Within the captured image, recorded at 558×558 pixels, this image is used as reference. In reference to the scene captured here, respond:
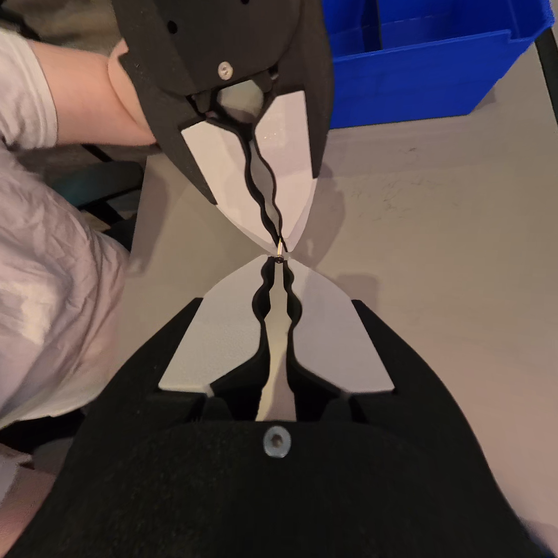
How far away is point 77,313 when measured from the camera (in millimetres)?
330

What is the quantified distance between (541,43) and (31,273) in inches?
29.01

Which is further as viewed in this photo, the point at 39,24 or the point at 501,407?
the point at 39,24

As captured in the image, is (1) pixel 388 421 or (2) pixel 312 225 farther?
(2) pixel 312 225

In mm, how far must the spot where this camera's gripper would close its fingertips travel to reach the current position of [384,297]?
192

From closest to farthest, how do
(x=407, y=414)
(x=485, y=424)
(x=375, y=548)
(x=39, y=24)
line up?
1. (x=375, y=548)
2. (x=407, y=414)
3. (x=485, y=424)
4. (x=39, y=24)

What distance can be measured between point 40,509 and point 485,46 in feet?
1.359

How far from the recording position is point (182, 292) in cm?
32.1

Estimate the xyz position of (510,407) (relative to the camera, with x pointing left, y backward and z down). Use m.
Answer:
(-0.237, -0.240, 0.131)

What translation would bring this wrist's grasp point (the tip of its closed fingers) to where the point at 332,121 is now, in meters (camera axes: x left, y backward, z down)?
(-0.076, -0.184, -0.210)

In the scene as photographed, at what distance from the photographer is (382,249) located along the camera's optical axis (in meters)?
0.295

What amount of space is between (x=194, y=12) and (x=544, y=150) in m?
0.420

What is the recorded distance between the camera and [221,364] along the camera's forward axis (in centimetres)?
6.8

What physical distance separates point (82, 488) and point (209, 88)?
0.451 feet

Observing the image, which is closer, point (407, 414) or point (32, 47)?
point (407, 414)

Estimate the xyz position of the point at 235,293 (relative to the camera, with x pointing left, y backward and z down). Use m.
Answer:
(0.018, -0.096, 0.006)

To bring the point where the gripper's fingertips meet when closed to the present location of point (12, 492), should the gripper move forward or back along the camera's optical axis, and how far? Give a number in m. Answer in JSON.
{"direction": "forward", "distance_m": 0.056}

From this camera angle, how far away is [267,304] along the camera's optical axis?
10.4 cm

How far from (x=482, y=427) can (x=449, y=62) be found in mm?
383

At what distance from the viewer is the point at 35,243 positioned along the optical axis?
305 mm

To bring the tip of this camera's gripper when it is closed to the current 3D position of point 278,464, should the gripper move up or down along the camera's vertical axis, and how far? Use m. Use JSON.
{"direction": "down", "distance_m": 0.046}

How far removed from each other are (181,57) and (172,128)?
0.093 ft

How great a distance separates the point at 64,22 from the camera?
1722mm

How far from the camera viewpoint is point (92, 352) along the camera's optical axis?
36.7 centimetres

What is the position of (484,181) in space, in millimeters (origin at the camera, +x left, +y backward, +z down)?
(-259, -294, -122)

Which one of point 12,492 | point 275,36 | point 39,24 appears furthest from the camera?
point 39,24

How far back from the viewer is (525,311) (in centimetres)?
25.7
